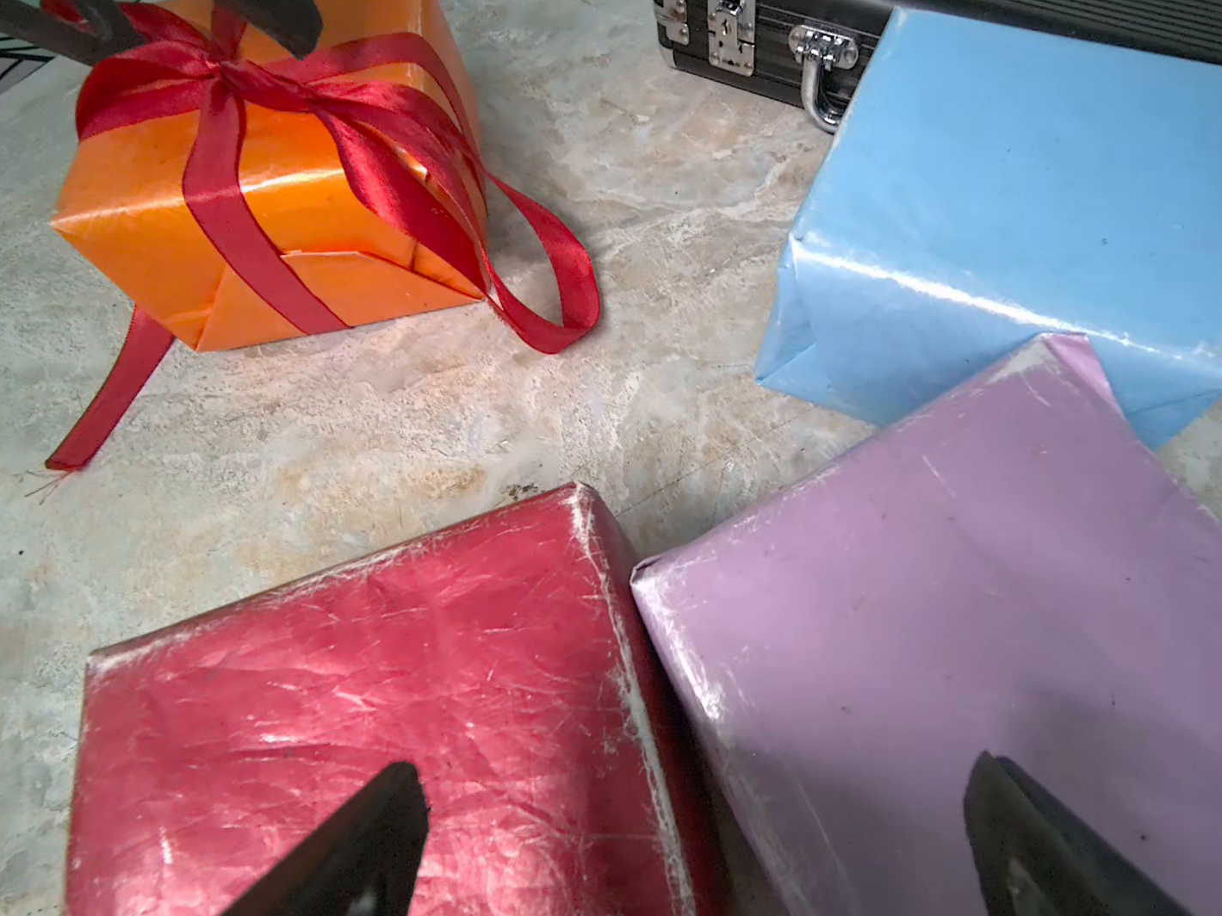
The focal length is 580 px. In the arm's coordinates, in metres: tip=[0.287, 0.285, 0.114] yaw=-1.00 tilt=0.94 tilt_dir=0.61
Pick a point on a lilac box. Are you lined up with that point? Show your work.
Lilac box: pixel (986, 591)
Where the gripper would land if lowered vertically: (694, 789)
Error right in the image ≈ 0.070 m
Error up in the image ≈ 0.041 m
Image right, in the arm's axes = (cos(yaw), sin(yaw)) = (cos(-1.00), sin(-1.00)) = (0.540, -0.841)
Image up, in the arm's axes = (-sin(yaw), cos(yaw)) = (0.841, 0.540)
Move = error right × image right + error up × image up = 0.070 × (0.540, -0.841) + 0.041 × (0.841, 0.540) = (0.072, -0.037) m
New position = tip + move = (0.287, 0.285) + (0.072, -0.037) = (0.359, 0.248) m
Length of the move = √(0.072² + (-0.037)²) = 0.081 m
Lined up (within 0.02 m)? 0.081 ≥ 0.02, so no
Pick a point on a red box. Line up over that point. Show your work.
Red box: pixel (457, 655)
Where the gripper would land if lowered vertically: (694, 789)
Error right in the image ≈ -0.058 m
Error up in the image ≈ 0.026 m
Image right, in the arm's axes = (cos(yaw), sin(yaw)) = (cos(-1.00), sin(-1.00)) = (0.540, -0.841)
Image up, in the arm's axes = (-sin(yaw), cos(yaw)) = (0.841, 0.540)
Move = error right × image right + error up × image up = -0.058 × (0.540, -0.841) + 0.026 × (0.841, 0.540) = (-0.009, 0.063) m
New position = tip + move = (0.287, 0.285) + (-0.009, 0.063) = (0.278, 0.348) m
Length of the move = √((-0.009)² + 0.063²) = 0.064 m
Lined up before the move (within 0.02 m)? 0.064 ≥ 0.02, so no
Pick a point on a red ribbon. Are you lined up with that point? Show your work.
Red ribbon: pixel (176, 74)
Where the gripper would land if lowered vertically: (694, 789)
Error right in the image ≈ -0.206 m
Error up in the image ≈ 0.232 m
Image right, in the arm's axes = (cos(yaw), sin(yaw)) = (cos(-1.00), sin(-1.00)) = (0.540, -0.841)
Image up, in the arm's axes = (-sin(yaw), cos(yaw)) = (0.841, 0.540)
Move = error right × image right + error up × image up = -0.206 × (0.540, -0.841) + 0.232 × (0.841, 0.540) = (0.084, 0.299) m
New position = tip + move = (0.287, 0.285) + (0.084, 0.299) = (0.371, 0.584) m
Length of the move = √(0.084² + 0.299²) = 0.311 m
Lined up (within 0.02 m)? 0.311 ≥ 0.02, so no
